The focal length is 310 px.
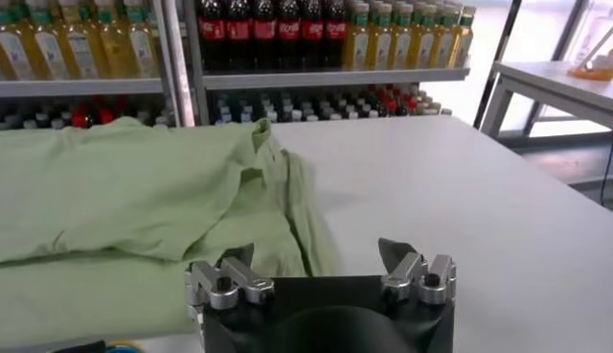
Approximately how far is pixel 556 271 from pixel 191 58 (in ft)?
2.914

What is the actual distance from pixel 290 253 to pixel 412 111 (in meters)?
0.971

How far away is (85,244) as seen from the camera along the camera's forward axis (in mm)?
248

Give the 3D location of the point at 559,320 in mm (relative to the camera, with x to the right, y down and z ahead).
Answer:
(171, 98, 213)

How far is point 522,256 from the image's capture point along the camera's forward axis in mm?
263

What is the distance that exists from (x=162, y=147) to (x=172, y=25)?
485mm

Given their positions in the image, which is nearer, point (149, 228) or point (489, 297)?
point (489, 297)

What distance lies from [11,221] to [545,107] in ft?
8.988

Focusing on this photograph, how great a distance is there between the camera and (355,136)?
446 millimetres

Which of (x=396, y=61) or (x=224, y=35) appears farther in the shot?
(x=396, y=61)

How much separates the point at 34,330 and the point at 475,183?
40.3cm

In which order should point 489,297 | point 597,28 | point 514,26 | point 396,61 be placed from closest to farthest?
point 489,297 < point 597,28 < point 396,61 < point 514,26

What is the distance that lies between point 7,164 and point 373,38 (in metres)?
0.919

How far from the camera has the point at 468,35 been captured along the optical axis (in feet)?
3.372

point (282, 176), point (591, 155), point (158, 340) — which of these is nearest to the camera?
point (158, 340)

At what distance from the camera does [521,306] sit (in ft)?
0.727

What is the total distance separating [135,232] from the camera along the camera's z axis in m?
0.263

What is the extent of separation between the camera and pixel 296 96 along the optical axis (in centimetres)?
121.0

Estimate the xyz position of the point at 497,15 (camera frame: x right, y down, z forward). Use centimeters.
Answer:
(98.2, -84.7, 162.5)

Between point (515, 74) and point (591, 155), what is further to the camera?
point (591, 155)

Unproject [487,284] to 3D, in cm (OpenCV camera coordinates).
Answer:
(13.5, 8.1, 23.7)

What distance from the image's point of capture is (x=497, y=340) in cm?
20.0

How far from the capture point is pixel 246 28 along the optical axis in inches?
34.84
